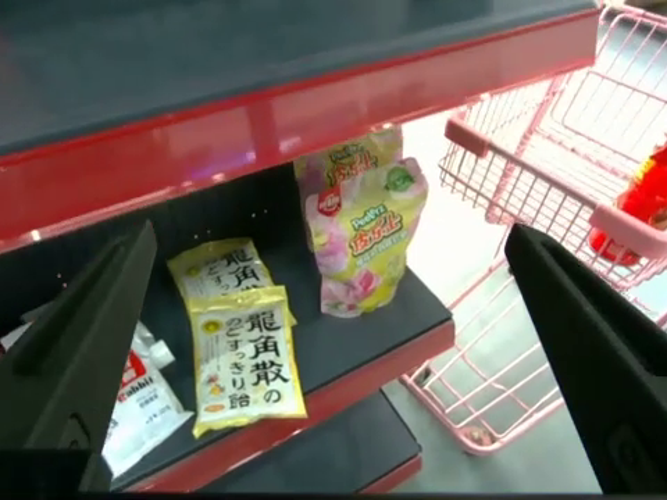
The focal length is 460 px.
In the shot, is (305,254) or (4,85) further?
(305,254)

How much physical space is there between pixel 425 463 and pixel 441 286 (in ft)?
1.589

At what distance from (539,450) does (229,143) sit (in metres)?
1.079

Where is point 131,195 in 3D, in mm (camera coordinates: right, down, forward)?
(-103, -28, 224)

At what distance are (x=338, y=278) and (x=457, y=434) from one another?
0.526m

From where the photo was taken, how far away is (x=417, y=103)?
296 mm

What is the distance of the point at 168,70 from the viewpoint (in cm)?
25.0

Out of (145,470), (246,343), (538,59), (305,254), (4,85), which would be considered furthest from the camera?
(305,254)

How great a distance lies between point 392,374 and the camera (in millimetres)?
613

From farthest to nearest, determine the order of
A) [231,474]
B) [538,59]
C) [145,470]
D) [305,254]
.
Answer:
1. [231,474]
2. [305,254]
3. [145,470]
4. [538,59]

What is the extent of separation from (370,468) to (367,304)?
42.2cm

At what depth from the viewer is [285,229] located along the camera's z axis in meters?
0.740

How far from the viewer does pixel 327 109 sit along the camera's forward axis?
0.266 meters

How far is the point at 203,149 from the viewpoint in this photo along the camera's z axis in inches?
9.33

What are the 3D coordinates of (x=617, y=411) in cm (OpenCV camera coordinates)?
(5.3, 3.1, 9.0)

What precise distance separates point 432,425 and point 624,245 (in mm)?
670

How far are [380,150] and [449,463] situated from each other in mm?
718

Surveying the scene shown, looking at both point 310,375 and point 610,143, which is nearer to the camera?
point 310,375

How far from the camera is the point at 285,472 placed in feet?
2.781

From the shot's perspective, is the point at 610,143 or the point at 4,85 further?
the point at 610,143

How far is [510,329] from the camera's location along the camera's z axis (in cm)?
123.0

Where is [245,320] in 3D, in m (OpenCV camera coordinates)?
(-0.118, 0.093, 0.594)

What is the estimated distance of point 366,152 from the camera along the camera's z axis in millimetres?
656
